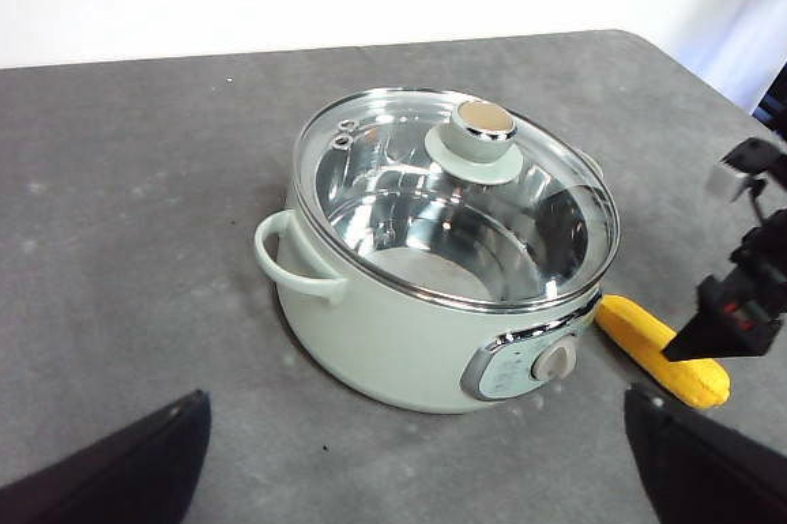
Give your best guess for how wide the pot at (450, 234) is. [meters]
Roughly 0.223 m
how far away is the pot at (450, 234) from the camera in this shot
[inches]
Roughly 22.3 in
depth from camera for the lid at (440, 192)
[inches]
Roughly 21.0 in
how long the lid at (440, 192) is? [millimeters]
Roughly 235 mm
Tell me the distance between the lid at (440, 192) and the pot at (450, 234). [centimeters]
Roughly 4.9 cm
